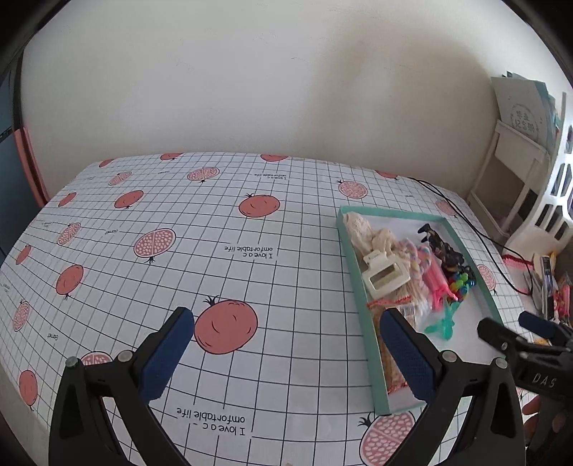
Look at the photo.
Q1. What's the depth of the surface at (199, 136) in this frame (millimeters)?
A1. 523 mm

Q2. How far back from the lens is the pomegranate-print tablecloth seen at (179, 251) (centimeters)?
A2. 28.3 cm

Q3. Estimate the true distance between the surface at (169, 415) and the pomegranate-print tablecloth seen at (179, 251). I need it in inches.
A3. 8.4 in

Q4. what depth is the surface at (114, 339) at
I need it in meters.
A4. 0.181 m

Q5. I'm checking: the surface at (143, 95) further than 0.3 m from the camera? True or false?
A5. true

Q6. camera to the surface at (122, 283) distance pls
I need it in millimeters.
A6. 235 mm

